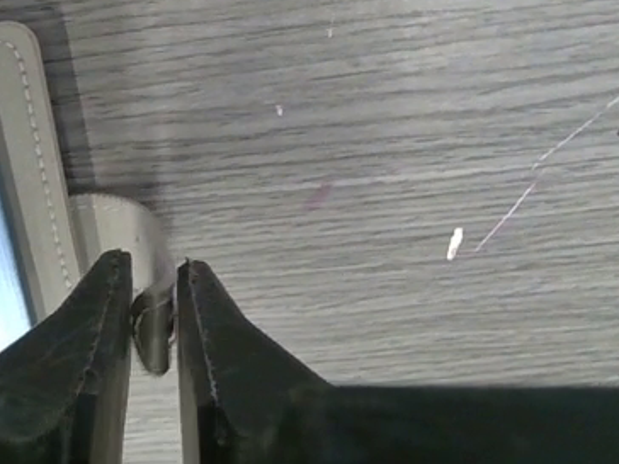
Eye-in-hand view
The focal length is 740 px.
Where along the depth axis is the point at (441, 19), counting from the camera? Roughly is fine. Reply in plain English.
The z-distance from the camera to the point at (441, 19) is 15cm.

Is the point at (347, 288) set back farther from the camera than the point at (298, 22)?
yes

For the log: distance between the point at (347, 288) and the point at (415, 162)? Roughly is fine. Reply in plain English.
The segment joining the point at (347, 288) and the point at (415, 162) has a length of 4cm.

In three-dimensional space, how far apart are the point at (298, 22) and the point at (512, 206)? Roughly is fine. Reply in plain English.
The distance from the point at (298, 22) to the point at (512, 206) is 7cm.

